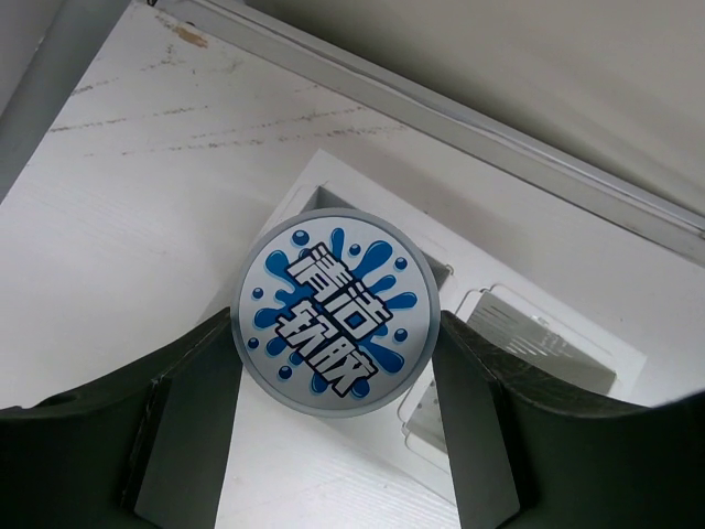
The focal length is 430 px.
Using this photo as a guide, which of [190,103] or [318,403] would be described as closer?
[318,403]

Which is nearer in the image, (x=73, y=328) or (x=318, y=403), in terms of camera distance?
(x=318, y=403)

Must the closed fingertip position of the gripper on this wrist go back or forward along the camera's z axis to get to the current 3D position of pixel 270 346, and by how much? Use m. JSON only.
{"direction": "back", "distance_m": 0.020}

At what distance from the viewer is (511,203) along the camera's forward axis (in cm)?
35.1

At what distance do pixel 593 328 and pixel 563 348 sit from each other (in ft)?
0.055

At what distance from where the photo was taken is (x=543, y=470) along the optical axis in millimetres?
65

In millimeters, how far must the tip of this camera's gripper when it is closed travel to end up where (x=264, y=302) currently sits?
30

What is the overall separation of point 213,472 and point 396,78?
0.352 m

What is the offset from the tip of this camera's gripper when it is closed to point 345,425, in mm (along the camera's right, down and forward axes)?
(1, 52, 40)

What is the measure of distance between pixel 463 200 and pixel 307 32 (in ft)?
0.758

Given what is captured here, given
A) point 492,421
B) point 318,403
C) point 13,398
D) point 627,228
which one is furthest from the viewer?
point 627,228

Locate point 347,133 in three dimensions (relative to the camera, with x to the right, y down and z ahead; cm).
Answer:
(-0.7, -11.1, 35.0)

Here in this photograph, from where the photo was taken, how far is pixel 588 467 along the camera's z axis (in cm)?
5.5

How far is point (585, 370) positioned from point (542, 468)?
16.7 cm

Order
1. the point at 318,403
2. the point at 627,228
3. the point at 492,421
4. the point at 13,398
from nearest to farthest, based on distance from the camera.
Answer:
the point at 492,421 → the point at 318,403 → the point at 13,398 → the point at 627,228

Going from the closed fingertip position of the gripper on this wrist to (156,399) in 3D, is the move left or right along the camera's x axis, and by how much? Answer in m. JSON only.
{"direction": "left", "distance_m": 0.033}

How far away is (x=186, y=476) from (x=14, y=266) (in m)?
0.310

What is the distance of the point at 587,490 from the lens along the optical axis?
58mm

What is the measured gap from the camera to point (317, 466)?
0.309 metres

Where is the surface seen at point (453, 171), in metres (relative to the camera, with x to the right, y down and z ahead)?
(0.080, -0.081, 0.352)

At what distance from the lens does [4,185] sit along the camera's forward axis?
0.346 m

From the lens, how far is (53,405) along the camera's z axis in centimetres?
7.2

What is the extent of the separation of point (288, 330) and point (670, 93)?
0.964ft

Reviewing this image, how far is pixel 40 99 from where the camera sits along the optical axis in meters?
0.388

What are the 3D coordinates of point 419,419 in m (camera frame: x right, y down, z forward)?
(0.029, 0.068, 0.198)

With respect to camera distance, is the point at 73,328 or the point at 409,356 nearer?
the point at 409,356

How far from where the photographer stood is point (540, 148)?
37.3 cm
